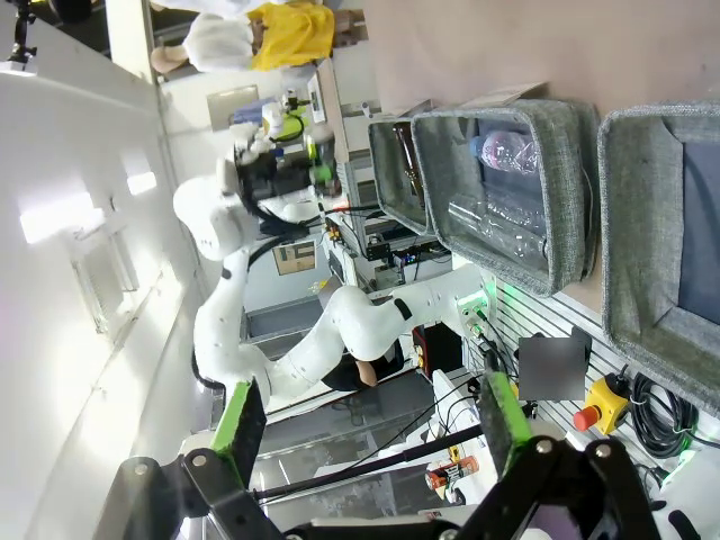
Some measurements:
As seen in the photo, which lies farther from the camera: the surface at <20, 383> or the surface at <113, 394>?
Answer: The surface at <113, 394>.
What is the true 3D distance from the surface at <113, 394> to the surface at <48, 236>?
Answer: ~1.11 meters.
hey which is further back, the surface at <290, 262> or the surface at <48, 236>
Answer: The surface at <290, 262>.
